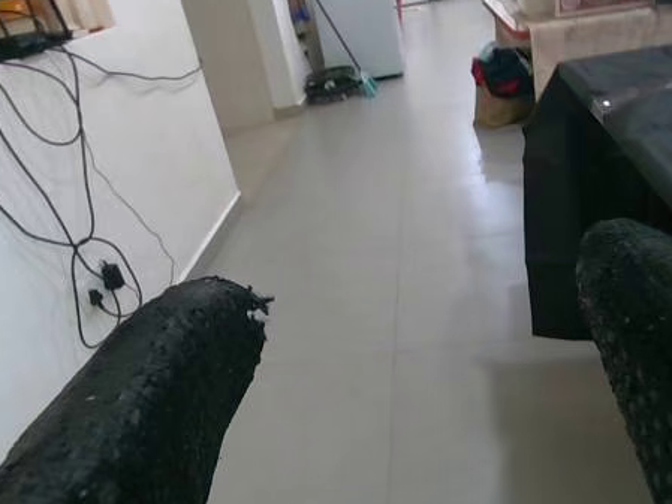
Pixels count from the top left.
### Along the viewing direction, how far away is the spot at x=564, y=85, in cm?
About 89.5 cm.

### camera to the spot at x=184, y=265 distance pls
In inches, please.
About 74.1 in.

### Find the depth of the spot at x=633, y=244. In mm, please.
About 90 mm.

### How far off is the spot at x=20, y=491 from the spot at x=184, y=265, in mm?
About 1872 mm.

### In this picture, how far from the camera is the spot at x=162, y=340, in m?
About 0.077 m.

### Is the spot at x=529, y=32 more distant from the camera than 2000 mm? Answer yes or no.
No.

